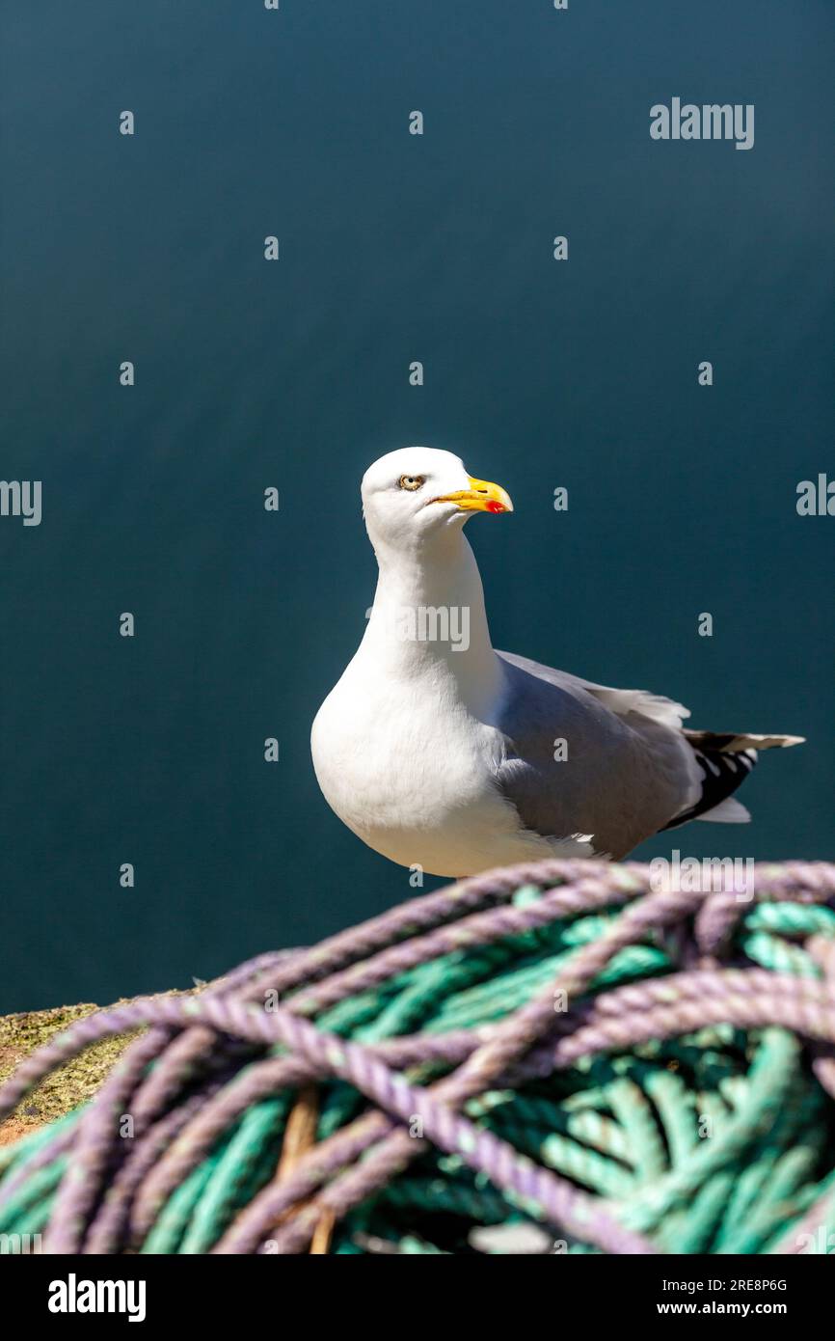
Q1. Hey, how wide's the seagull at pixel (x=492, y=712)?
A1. 17.8 centimeters.

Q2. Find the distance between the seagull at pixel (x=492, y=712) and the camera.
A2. 154.9 centimeters.

